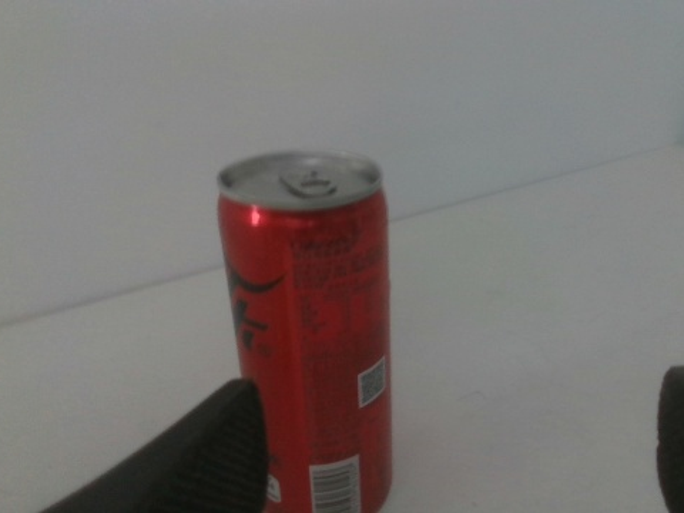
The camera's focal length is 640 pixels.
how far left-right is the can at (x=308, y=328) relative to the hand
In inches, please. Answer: 1.9 inches to the left
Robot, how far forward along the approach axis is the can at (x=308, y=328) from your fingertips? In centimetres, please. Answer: Roughly 9.4 centimetres
